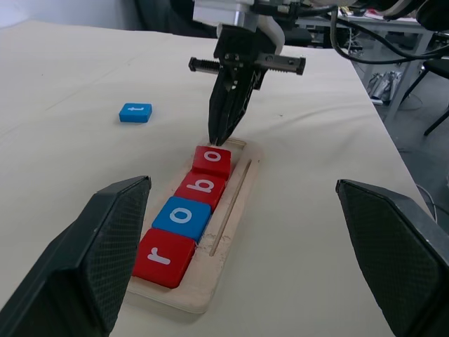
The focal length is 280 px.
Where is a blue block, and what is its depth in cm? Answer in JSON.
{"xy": [183, 217], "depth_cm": 17.5}
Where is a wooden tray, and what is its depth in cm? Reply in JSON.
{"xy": [192, 296], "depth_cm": 13.8}
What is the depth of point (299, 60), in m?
0.228
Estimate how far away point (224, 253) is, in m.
0.160
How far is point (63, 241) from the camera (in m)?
0.061
